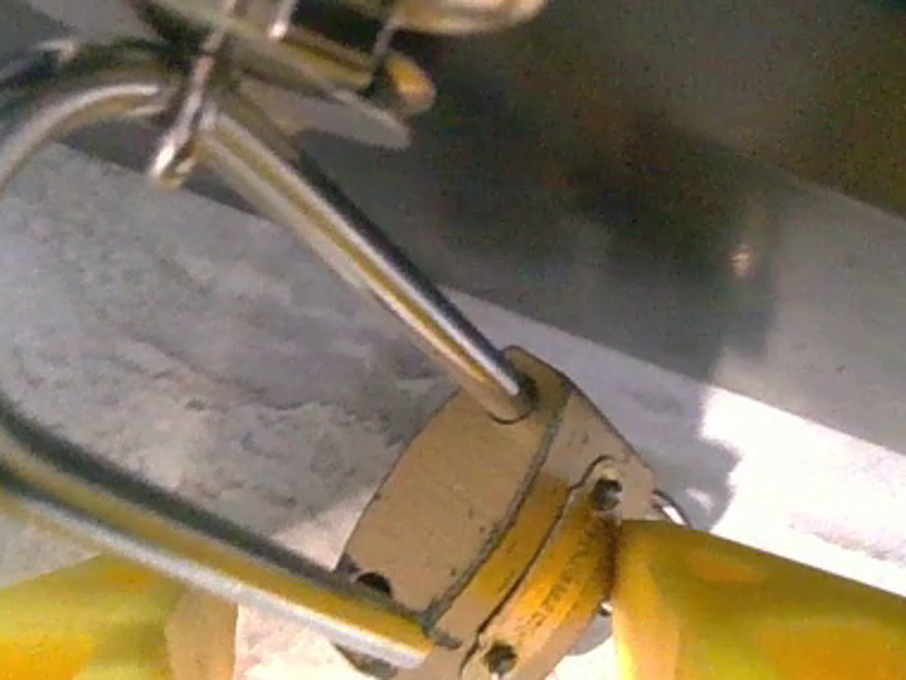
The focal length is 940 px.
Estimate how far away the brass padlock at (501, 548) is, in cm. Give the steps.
Actual span ≈ 2.4 cm
Edges: (388, 473), (597, 612)
Span in pixels = √((597 − 388)² + (612 − 473)²) = 251 px
Distance from the camera = focal length × actual span / span in pixels = 940 × 2.4 / 251 = 9.0 cm
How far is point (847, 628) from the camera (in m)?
0.070
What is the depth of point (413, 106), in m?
0.062
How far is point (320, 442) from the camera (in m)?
0.104
